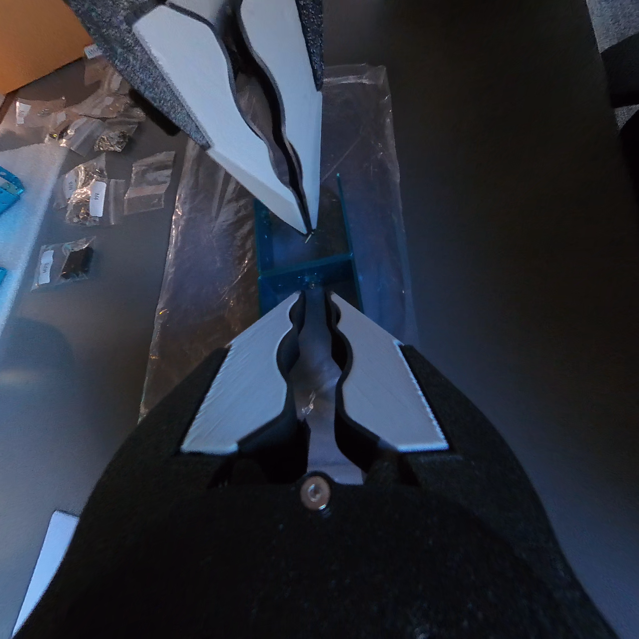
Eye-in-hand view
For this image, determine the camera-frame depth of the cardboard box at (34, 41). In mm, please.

297 mm

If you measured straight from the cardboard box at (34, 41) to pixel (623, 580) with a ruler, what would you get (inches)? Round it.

25 in

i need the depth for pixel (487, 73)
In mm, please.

191 mm

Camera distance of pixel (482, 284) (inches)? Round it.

6 in

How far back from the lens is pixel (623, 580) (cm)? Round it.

11 cm

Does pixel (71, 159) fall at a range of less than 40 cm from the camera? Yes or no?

yes

